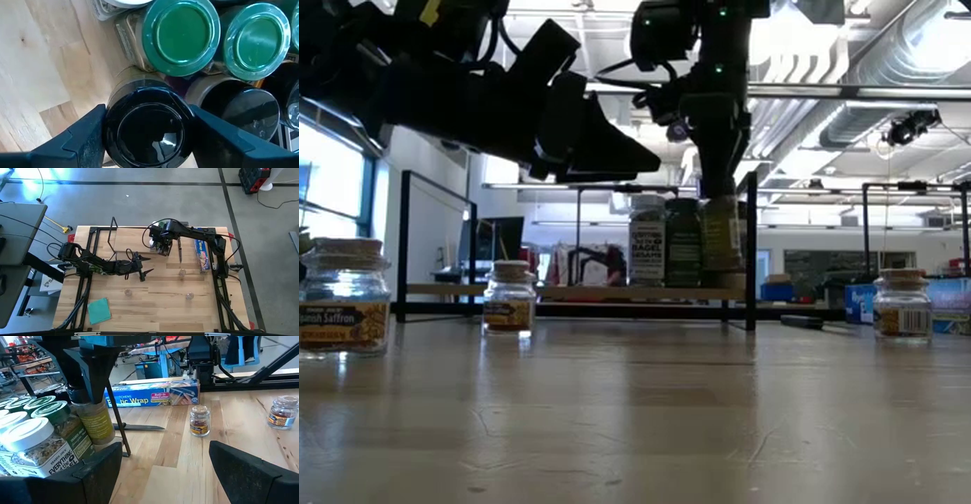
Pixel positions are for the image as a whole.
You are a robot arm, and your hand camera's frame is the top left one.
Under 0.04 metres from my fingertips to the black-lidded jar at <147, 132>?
yes
